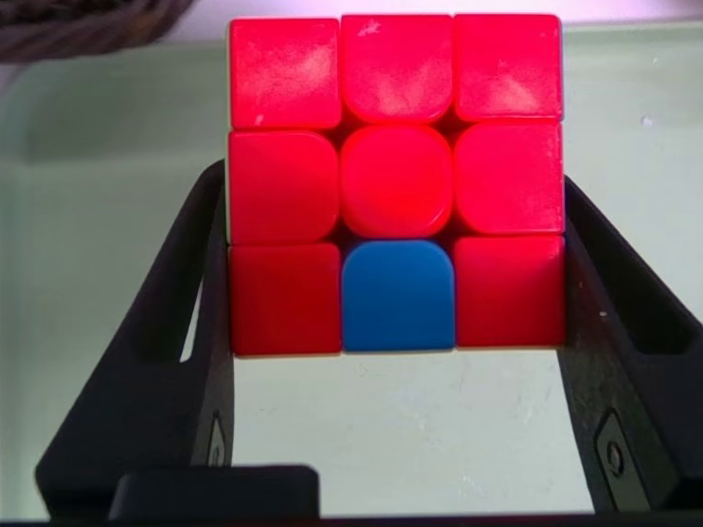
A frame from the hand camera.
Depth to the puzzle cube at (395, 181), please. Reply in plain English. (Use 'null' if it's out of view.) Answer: The camera sees the puzzle cube at (395, 181) at a depth of 106 millimetres.
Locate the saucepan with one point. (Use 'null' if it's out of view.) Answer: null
